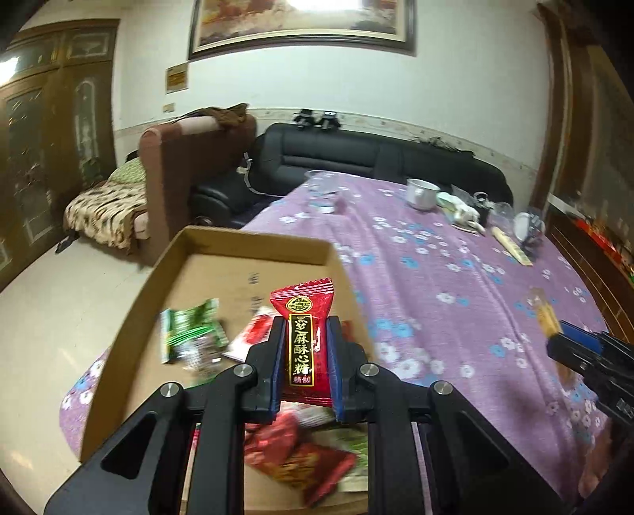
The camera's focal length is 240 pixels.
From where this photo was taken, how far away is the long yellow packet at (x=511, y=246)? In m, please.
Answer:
0.43 m or so.
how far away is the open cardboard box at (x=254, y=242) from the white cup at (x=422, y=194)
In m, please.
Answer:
About 0.44 m, straight-line.
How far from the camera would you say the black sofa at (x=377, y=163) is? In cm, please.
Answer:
The camera is 143 cm from the black sofa at (x=377, y=163).
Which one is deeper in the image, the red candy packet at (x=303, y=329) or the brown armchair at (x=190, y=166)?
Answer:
The brown armchair, it's more distant.
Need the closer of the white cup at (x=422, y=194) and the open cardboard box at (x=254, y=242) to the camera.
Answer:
That would be the open cardboard box.
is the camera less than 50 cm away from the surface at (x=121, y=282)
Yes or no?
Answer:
No
